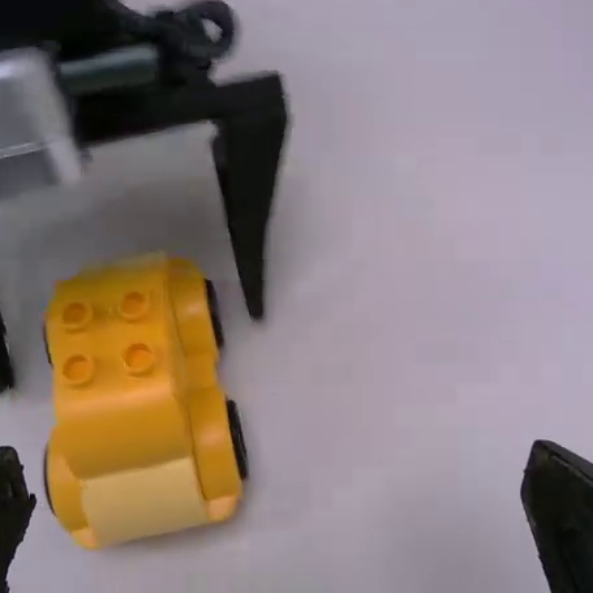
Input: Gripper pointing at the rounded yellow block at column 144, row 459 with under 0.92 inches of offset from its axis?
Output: no
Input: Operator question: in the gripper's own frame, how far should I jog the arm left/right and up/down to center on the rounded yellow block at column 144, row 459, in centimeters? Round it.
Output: left by 4 centimeters / down by 3 centimeters
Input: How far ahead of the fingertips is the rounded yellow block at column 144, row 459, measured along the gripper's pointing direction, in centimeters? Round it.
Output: roughly 4 centimeters
